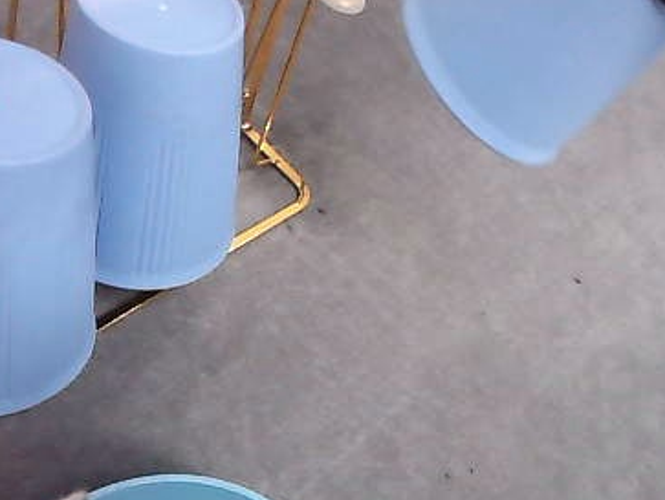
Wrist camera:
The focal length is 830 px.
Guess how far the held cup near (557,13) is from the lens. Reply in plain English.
Roughly 6.1 in.
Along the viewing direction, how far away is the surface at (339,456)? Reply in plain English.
It's roughly 15.1 in from the lens.
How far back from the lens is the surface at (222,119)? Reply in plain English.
It's roughly 12.6 in from the lens.
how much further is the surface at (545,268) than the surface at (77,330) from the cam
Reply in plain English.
Just about 7.7 in.
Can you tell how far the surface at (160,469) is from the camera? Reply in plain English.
It's 14.0 in away.
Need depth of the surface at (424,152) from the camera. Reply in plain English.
It's about 20.8 in away.
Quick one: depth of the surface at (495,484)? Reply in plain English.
Roughly 15.8 in from the viewpoint.
